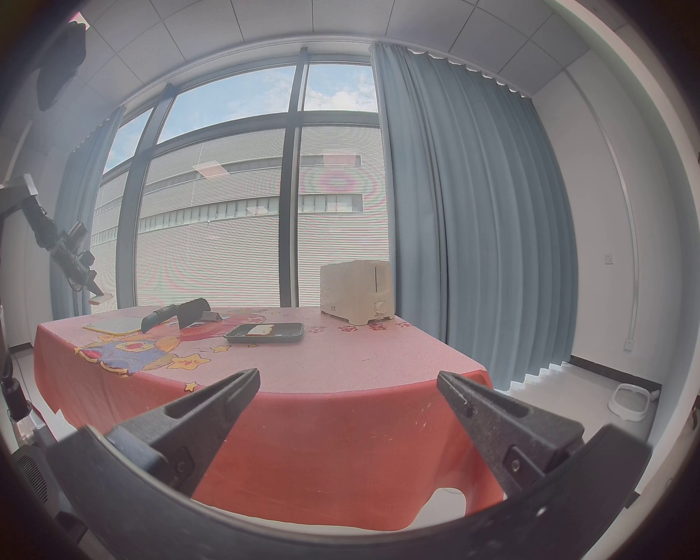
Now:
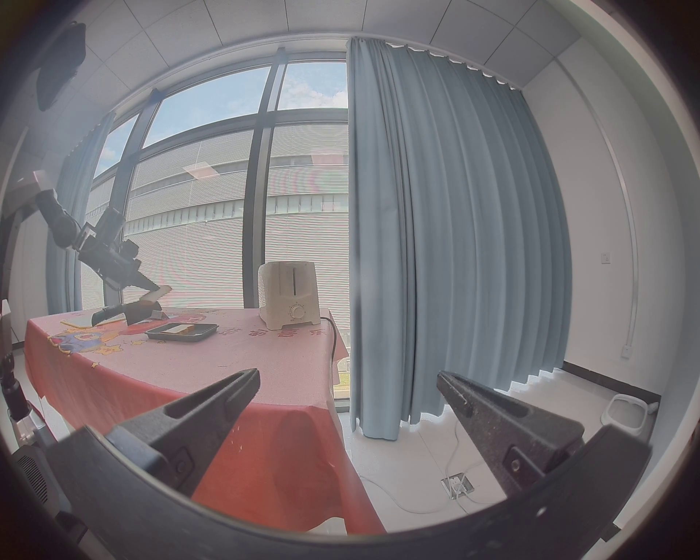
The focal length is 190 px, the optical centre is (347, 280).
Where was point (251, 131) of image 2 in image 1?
[277, 130]
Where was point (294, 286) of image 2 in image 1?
[375, 283]
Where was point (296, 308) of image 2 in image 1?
[380, 304]
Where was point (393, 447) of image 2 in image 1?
hidden
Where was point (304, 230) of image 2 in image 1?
[338, 230]
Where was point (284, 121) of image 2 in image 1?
[311, 122]
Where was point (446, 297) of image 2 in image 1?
[473, 294]
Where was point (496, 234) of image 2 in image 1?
[513, 236]
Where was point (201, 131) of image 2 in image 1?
[223, 127]
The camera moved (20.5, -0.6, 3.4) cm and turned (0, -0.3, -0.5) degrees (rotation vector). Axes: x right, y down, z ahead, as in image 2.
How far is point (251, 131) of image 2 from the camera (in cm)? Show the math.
Same point in image 1: (277, 130)
Lens distortion: too large to triangulate
Depth by eye ≈ 102.7 cm
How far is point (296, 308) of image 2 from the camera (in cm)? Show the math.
Same point in image 1: (380, 304)
Lens distortion: small
Without the rotation = (380, 304) rotated by (0, 0.3, 0.5) degrees = (381, 304)
Parallax in x = 381 − 296 = 85 px
Pixels from centre = 381 − 347 = 34 px
Depth = (focal length × move right − pixels from centre × move ahead) ÷ parallax = (190 × 20.5 − 34 × 3.4) ÷ 85 = (3895 − 115.6) ÷ 85 = 3779.4 ÷ 85 = 44.5 cm
